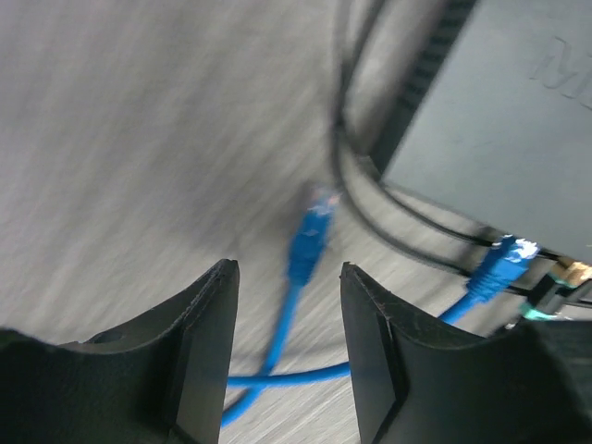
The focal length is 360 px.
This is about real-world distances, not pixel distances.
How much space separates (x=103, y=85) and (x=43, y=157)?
0.126 ft

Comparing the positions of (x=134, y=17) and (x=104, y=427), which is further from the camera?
(x=134, y=17)

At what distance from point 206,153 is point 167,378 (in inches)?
3.52

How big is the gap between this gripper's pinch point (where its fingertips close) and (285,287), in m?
0.02

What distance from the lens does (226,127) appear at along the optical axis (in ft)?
0.43

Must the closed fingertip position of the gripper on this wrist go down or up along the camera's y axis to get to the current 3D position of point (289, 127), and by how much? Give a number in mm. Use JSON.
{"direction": "up", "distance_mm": 53}

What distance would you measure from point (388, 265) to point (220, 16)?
0.12 m

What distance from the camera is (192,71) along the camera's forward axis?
12.2 cm

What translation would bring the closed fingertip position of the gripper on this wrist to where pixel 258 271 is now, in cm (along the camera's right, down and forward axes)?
(-1.4, 0.3, 1.3)

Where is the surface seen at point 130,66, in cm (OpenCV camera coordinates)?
(-5.6, -5.3, 12.1)

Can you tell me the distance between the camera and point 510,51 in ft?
0.32

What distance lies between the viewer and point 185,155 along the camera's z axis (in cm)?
13.6

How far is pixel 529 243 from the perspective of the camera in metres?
0.14

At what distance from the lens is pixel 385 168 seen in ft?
0.38

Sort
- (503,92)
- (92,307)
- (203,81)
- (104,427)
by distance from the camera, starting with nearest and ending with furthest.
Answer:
(104,427)
(503,92)
(203,81)
(92,307)

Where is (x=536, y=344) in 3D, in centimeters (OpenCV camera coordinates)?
(2.3, 1.2, 3.5)

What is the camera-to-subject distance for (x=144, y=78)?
0.12m

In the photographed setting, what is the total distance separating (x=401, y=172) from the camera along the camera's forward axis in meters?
0.11

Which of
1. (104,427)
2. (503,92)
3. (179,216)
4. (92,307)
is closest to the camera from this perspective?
(104,427)

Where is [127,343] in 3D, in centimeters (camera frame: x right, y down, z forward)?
(-3.1, 2.2, 6.5)

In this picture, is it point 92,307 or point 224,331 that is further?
point 92,307

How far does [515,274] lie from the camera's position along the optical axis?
14.3cm

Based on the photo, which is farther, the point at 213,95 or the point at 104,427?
the point at 213,95

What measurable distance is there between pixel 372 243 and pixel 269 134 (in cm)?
6.3

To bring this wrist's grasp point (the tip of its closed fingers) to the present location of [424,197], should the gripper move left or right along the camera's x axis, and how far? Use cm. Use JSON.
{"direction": "right", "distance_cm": 4.5}

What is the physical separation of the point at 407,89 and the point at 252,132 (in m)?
0.06

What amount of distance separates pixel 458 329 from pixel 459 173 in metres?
0.06
